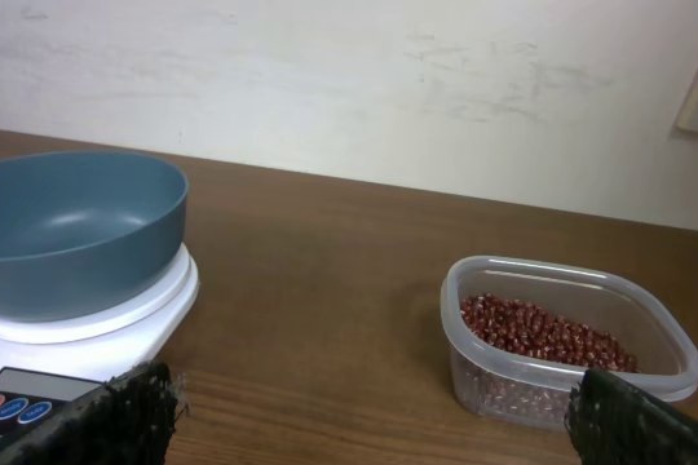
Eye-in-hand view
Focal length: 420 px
Input: What forward distance along the gripper's axis separates the fingertips from the scale at pixel x=39, y=362?
A: 0.065 m
B: 0.133 m
Output: B: 0.133 m
Input: Horizontally speaking, is the scale at pixel x=39, y=362 right of the tool tip?
A: No
B: Yes
Output: A: No
Input: Estimate the distance from the fingertips to the bowl at pixel x=76, y=212.
A: 0.800 m
B: 0.174 m
C: 0.373 m
D: 0.081 m
Output: C: 0.373 m
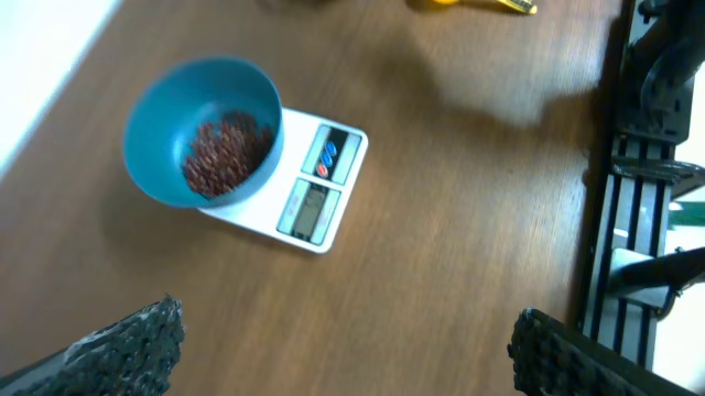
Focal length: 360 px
Input: What forward distance along the gripper's axis separates the fingertips from the white scale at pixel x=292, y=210?
A: 0.285 m
B: 0.166 m
Output: A: 0.285 m
Input: Horizontally speaking, is the white scale right of the tool tip?
A: No
B: Yes
Output: A: No
Input: Estimate the distance from the fingertips to the bowl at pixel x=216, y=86.
A: 0.193 m
B: 0.388 m
Output: B: 0.388 m
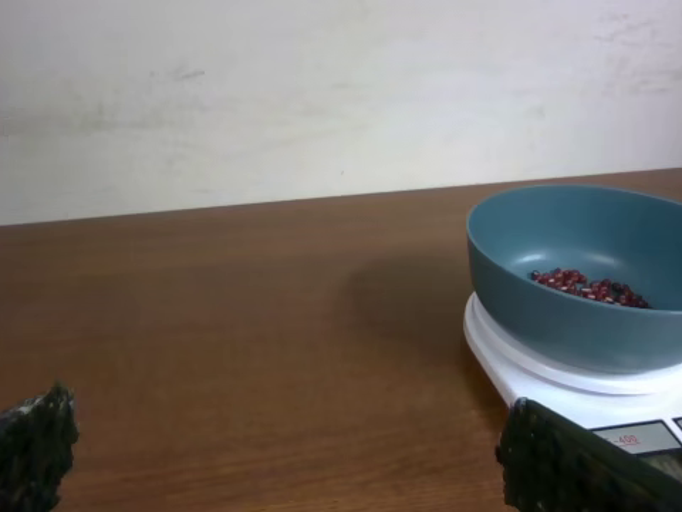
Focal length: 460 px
Input: What forward distance along the gripper's axis separates the fingertips from the scale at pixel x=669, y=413?
A: 0.133 m
B: 0.067 m
Output: A: 0.133 m
Input: Horizontally speaking, is the scale right of the tool tip?
A: Yes
B: No
Output: A: Yes
Input: Estimate the distance from the fingertips to the bowl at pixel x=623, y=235.
A: 0.581 m
B: 0.366 m
C: 0.923 m
D: 1.464 m
Output: B: 0.366 m
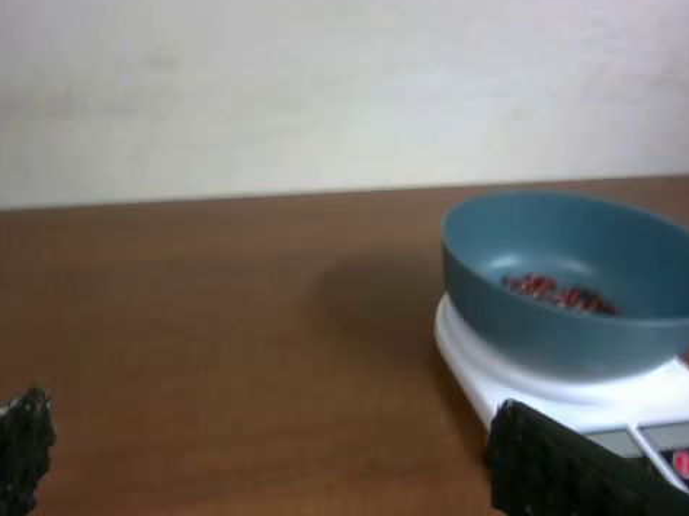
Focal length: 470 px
Input: What forward distance along the gripper's axis separates the fingertips from the scale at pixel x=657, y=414?
A: 0.143 m
B: 0.034 m
C: 0.069 m
Output: A: 0.143 m
Input: Horizontally speaking, is the scale right of the tool tip?
A: Yes
B: No
Output: A: Yes
Input: Estimate the distance from the fingertips to the teal bowl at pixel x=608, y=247.
A: 0.802 m
B: 0.366 m
Output: B: 0.366 m
